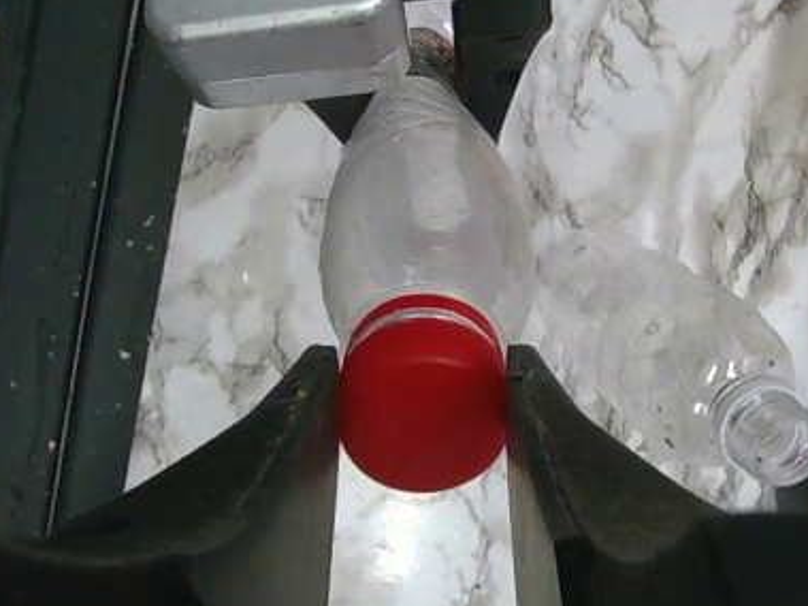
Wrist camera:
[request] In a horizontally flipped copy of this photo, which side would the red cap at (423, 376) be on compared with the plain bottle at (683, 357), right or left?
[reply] Right.
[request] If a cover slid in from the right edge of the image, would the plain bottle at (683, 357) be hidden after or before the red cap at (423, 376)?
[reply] Before.
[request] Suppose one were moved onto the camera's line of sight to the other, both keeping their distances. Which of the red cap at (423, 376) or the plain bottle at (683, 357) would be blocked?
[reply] The plain bottle.
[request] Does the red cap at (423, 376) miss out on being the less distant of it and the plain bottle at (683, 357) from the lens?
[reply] No.
